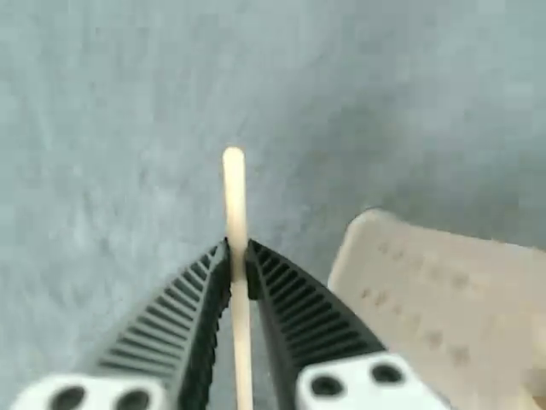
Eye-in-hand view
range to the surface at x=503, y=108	0.28 m
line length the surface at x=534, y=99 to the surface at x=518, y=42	0.04 m
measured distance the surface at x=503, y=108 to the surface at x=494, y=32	0.05 m
